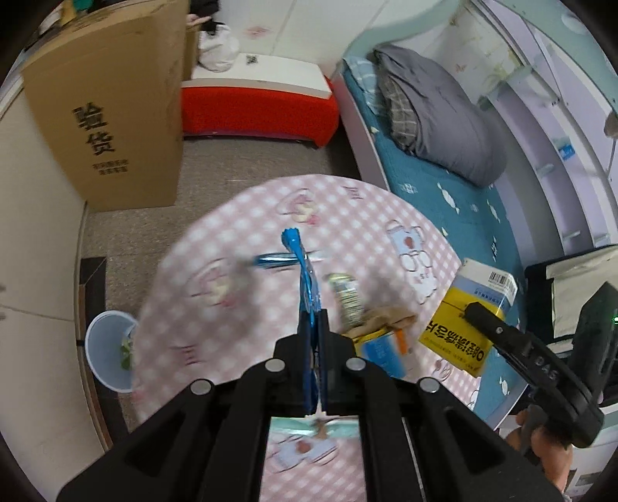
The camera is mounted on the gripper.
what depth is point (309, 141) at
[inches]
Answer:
50.9 in.
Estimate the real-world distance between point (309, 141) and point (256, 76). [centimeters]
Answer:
56.1 cm.
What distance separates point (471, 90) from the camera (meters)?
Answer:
1.109 m.
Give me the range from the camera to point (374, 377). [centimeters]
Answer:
6.9 cm.
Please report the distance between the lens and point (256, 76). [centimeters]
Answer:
79.3 cm.
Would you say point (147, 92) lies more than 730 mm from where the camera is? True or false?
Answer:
False.
